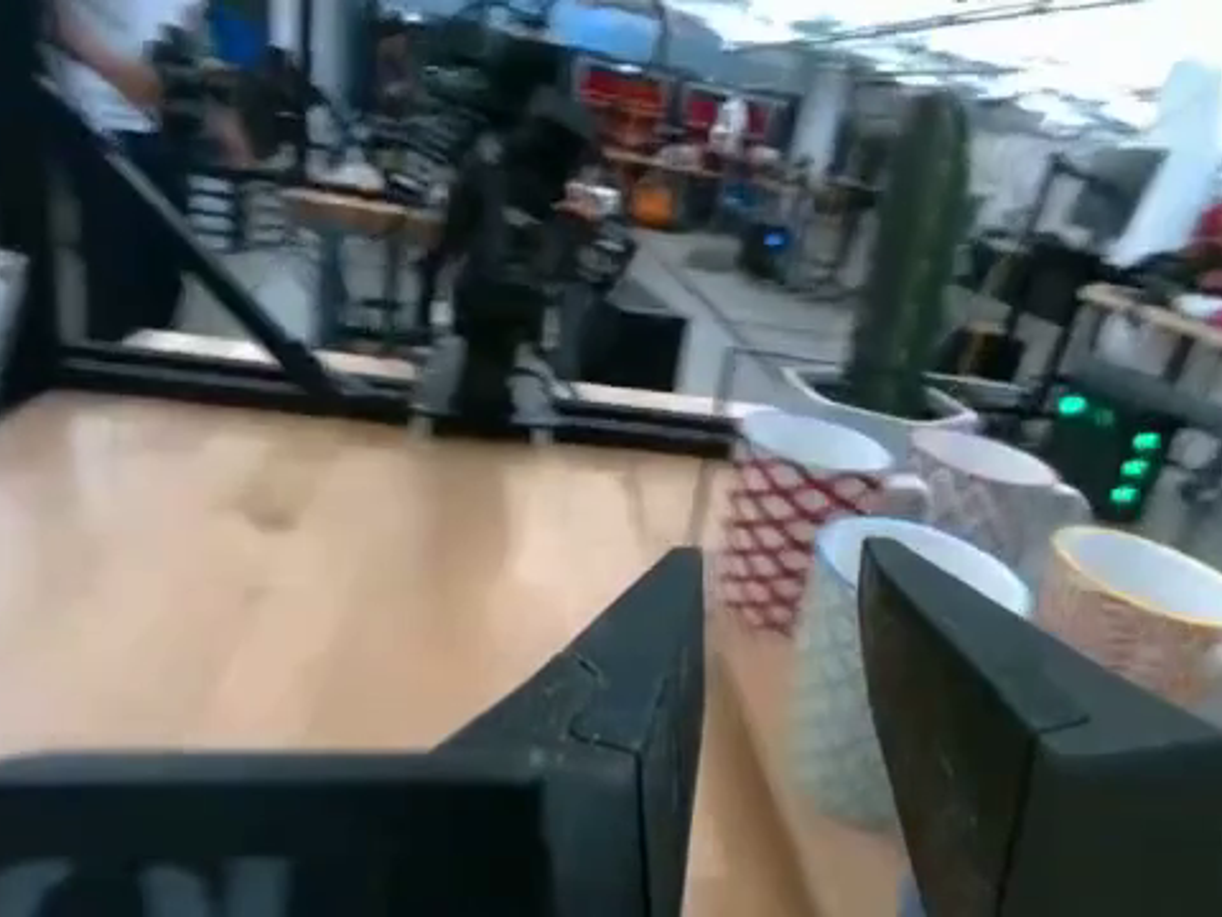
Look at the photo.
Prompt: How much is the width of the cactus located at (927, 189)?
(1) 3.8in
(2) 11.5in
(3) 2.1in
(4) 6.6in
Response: (3) 2.1in

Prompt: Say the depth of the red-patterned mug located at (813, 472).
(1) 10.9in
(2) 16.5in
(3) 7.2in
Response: (2) 16.5in

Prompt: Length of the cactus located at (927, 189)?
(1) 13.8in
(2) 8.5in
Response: (2) 8.5in

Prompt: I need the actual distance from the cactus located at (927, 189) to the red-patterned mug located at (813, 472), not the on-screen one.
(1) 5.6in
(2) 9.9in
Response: (2) 9.9in

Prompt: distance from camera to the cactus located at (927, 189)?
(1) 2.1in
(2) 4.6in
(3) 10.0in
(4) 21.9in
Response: (4) 21.9in

